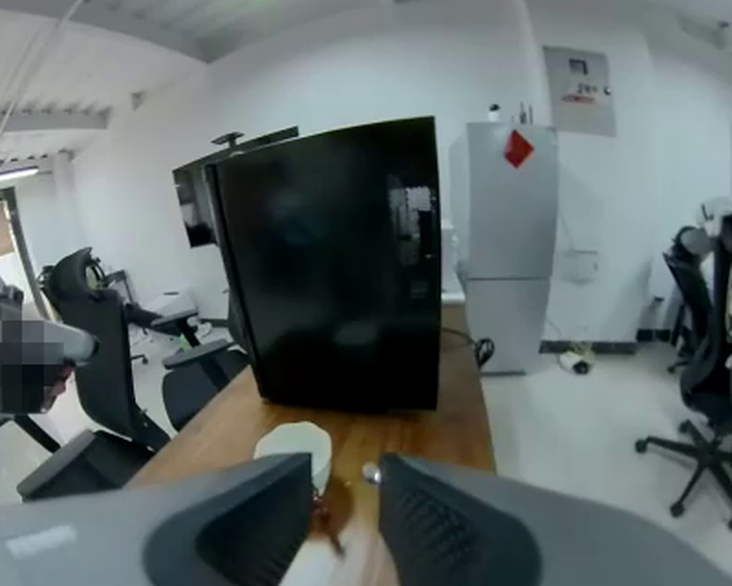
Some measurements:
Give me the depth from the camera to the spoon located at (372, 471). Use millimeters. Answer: 368 millimeters
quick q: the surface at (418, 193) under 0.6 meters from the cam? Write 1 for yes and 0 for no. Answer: 1
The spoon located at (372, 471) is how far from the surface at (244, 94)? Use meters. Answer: 2.80 meters
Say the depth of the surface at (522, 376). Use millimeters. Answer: 1668 millimeters
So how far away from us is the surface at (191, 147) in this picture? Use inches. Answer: 89 inches
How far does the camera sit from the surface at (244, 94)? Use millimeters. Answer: 2013 millimeters
